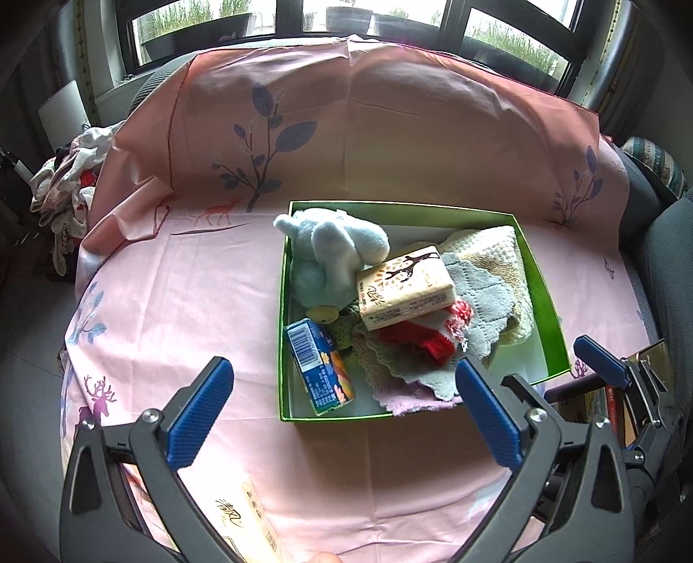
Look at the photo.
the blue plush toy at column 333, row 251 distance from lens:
19.4 centimetres
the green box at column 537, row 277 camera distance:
24.2 centimetres
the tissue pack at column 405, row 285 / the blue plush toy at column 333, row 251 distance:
5.8 centimetres
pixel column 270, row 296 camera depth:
27.5 centimetres
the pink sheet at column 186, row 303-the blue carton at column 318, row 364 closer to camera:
The blue carton
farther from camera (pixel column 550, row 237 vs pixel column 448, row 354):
Pixel column 550, row 237
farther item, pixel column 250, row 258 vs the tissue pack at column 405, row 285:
Pixel column 250, row 258
